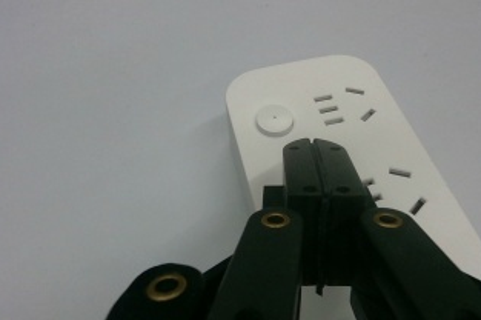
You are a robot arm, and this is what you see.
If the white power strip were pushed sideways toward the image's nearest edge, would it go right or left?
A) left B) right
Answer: B
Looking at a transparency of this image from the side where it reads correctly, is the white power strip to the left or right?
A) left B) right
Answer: B
